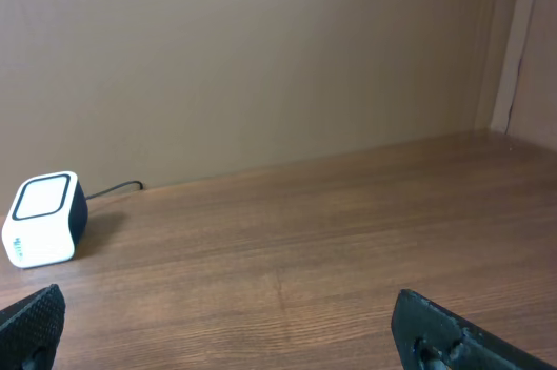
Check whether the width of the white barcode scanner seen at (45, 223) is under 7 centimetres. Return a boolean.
False

